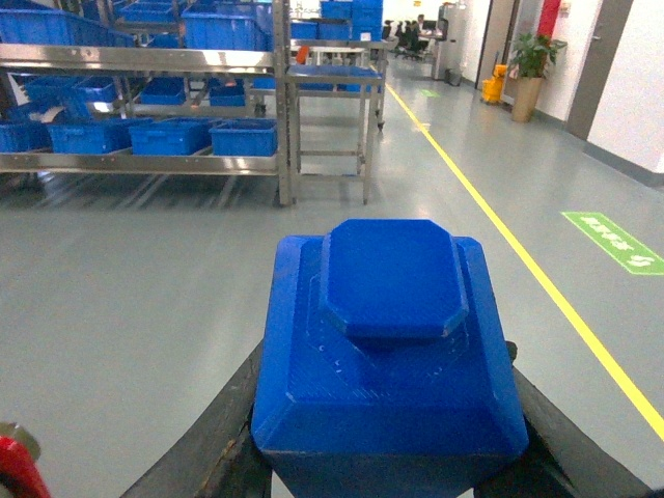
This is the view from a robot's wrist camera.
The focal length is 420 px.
Give the depth of point (221, 149) relative to the camera. [centimeters] Answer: About 232 centimeters.
Compare point (250, 26) with point (443, 448): which one is closer to the camera? Answer: Point (443, 448) is closest.
Estimate how far point (334, 280) lies from point (268, 153) in the physical scene. [centimeters] Answer: They're about 238 centimeters apart.
Range to point (268, 153) in centimeters? Answer: That's 234 centimeters.
Guess how far point (631, 245) is from the lens. [centimeters] Answer: Maybe 231 centimeters.
